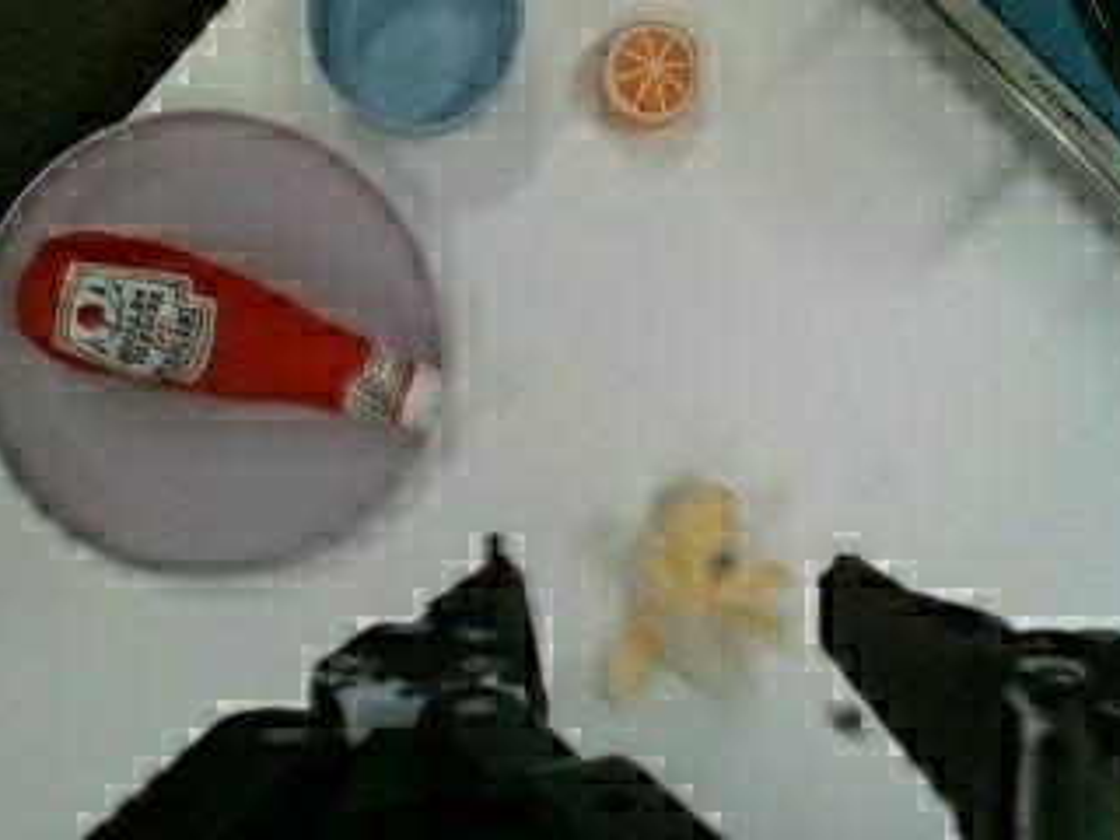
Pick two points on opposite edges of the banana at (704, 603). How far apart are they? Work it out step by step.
Actual span ≈ 9.2 cm
Edge pixels: (627, 581), (789, 628)
Span in pixels = sqrt((789 - 627)^2 + (628 - 581)^2) = 169 px
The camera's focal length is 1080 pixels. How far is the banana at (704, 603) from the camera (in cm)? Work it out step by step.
Depth = focal length * actual span / span in pixels = 1080 * 9.2 / 169 = 58.8 cm
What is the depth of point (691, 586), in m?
0.59
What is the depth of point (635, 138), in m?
0.59
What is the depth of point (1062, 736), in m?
0.12
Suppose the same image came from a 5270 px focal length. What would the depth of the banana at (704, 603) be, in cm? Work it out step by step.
Depth = focal length * actual span / span in pixels = 5270 * 9.2 / 169 = 286.9 cm
